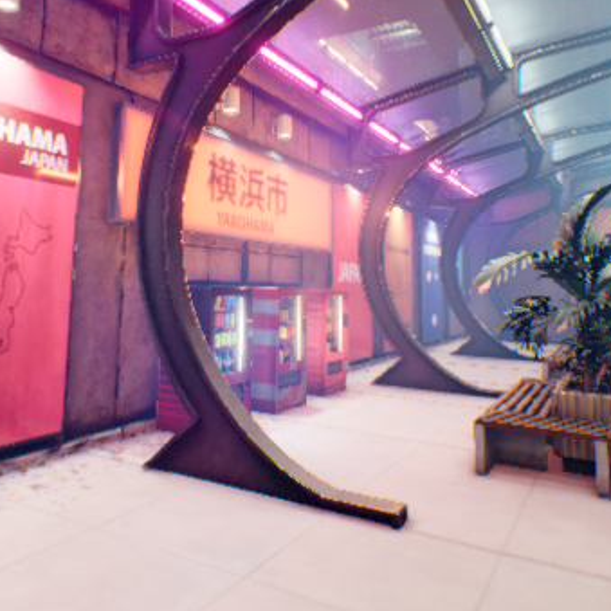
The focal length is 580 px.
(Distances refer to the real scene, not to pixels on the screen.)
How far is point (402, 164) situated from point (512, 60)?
3045 millimetres

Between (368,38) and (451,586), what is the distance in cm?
2930

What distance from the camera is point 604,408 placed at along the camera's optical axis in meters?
7.15

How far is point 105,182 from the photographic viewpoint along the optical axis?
752 centimetres

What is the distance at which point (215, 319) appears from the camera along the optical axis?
8469mm

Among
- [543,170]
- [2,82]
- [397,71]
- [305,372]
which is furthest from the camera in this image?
[397,71]

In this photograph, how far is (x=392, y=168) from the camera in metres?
12.8

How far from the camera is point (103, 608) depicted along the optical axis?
3.97m

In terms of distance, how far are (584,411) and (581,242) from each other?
2004 millimetres

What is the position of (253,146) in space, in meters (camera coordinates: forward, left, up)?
(10.60, 1.01, 3.06)

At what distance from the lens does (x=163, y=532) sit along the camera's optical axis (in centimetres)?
513

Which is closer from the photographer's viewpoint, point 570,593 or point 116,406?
point 570,593

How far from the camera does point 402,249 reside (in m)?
18.6

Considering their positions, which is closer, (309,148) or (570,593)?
(570,593)

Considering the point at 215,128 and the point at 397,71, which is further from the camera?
the point at 397,71

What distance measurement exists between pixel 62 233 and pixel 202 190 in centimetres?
276

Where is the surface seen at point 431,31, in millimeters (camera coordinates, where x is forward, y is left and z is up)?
(25415, -5809, 12701)

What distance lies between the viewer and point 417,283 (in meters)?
20.5

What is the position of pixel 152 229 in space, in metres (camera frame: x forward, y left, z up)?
(6.79, 1.86, 0.94)

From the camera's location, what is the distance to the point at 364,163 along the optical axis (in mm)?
13062

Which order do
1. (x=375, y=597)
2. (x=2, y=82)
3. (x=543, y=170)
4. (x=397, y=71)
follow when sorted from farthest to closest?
(x=397, y=71)
(x=543, y=170)
(x=2, y=82)
(x=375, y=597)

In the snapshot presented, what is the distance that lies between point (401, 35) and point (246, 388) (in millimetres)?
25431

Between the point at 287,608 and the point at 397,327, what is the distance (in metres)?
9.13
